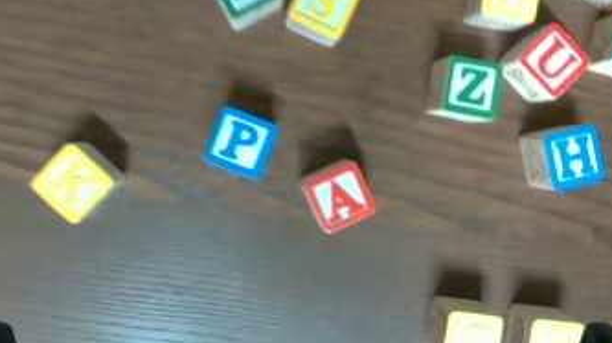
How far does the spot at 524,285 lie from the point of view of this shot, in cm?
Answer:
around 35.4 centimetres
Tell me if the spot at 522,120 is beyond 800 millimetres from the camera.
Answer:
no
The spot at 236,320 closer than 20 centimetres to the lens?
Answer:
no
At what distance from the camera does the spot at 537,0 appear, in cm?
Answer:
around 34.6 centimetres
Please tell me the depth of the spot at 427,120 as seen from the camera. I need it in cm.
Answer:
around 34.3 centimetres
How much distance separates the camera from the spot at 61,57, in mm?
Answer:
around 322 millimetres
